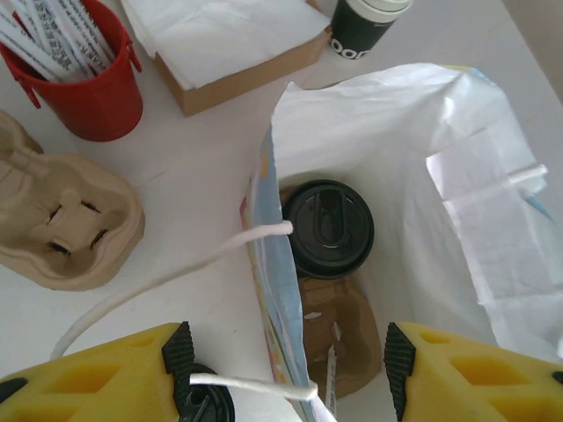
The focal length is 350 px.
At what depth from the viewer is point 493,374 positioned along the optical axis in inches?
2.75

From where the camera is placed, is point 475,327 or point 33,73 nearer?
point 475,327

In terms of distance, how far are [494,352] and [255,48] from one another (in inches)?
16.42

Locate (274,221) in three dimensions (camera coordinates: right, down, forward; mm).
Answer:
(-3, 5, 152)

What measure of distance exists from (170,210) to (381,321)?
0.853 ft

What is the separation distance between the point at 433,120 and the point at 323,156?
9.7cm

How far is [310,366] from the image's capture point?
1.218 ft

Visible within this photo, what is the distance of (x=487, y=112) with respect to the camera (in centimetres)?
19.7

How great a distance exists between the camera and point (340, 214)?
0.298 meters

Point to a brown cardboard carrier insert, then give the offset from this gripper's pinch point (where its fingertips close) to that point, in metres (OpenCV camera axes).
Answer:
[342,338], offset (0.064, 0.104, 0.282)

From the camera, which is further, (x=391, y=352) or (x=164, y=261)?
(x=164, y=261)

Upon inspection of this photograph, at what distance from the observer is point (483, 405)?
0.054m

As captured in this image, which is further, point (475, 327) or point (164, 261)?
point (164, 261)

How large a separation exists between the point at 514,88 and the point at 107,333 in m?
0.676

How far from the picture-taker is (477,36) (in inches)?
22.30

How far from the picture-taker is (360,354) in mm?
358

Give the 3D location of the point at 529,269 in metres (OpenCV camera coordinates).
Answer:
(0.137, 0.033, 0.190)

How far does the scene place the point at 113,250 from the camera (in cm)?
29.0

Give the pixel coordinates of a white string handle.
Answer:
(164,277)
